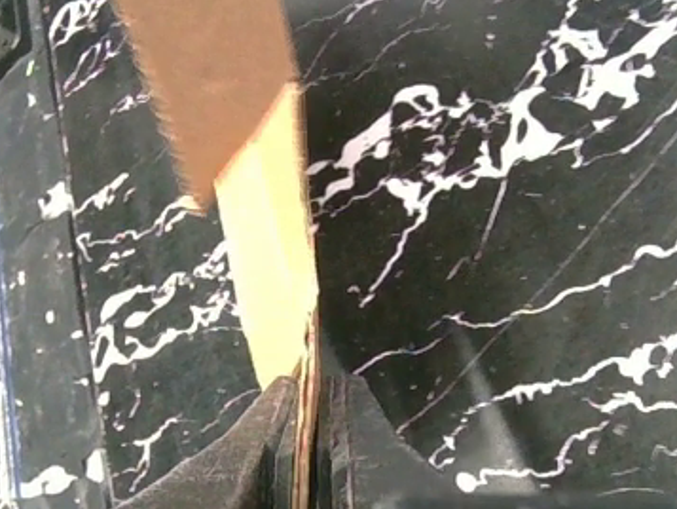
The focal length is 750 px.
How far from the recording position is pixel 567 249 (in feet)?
0.821

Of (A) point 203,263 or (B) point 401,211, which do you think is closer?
(B) point 401,211

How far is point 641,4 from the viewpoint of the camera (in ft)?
0.844

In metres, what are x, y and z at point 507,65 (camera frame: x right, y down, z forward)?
(0.063, -0.070, 0.282)

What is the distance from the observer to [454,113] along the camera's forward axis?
29.0 cm

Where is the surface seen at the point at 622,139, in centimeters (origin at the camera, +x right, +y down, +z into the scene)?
(9.5, -3.8, 24.9)

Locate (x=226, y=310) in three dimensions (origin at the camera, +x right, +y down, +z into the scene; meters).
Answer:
(-0.050, 0.025, 0.333)

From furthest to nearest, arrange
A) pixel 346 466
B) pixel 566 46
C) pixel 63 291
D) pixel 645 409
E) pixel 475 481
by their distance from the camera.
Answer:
1. pixel 63 291
2. pixel 566 46
3. pixel 475 481
4. pixel 645 409
5. pixel 346 466

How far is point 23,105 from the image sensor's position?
18.94 inches

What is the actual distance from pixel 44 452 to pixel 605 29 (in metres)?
0.330

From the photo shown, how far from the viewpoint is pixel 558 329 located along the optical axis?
245 millimetres

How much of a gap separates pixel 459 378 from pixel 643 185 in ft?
0.292

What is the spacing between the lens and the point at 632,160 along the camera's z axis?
0.245 m

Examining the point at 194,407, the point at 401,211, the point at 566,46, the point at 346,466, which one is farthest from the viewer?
the point at 194,407

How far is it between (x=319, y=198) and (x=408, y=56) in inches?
2.69

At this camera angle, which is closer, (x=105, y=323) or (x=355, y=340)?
(x=355, y=340)

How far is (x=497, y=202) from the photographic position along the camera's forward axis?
10.62 inches

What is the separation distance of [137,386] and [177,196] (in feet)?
0.308

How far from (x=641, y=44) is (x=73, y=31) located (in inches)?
13.41

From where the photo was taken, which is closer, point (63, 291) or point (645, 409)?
point (645, 409)

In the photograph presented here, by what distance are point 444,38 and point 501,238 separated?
0.291 feet

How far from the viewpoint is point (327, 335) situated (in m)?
0.298

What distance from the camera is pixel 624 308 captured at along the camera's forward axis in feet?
0.770
